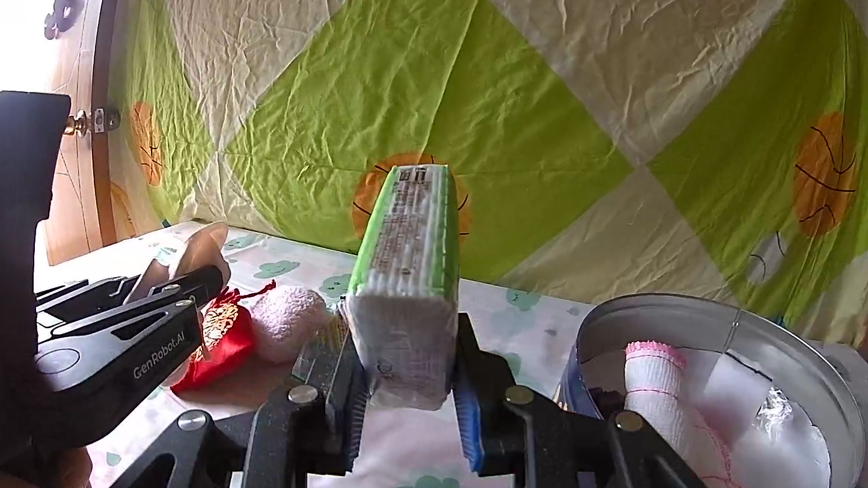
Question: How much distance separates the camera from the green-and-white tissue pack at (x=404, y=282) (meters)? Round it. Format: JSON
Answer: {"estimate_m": 0.08}

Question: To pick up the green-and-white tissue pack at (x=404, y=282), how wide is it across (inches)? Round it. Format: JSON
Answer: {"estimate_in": 1}

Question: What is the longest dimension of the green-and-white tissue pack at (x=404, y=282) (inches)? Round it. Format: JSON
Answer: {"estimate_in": 3}

